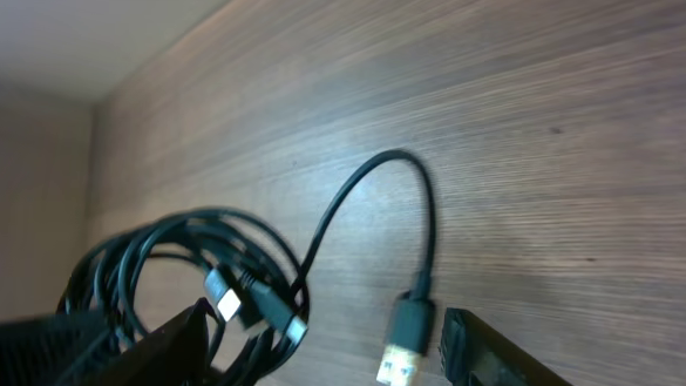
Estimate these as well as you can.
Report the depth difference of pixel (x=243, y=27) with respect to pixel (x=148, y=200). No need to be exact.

-0.14 metres.

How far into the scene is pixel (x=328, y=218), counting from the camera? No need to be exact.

0.39 metres.

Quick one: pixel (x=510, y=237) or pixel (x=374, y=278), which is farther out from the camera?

Pixel (x=374, y=278).

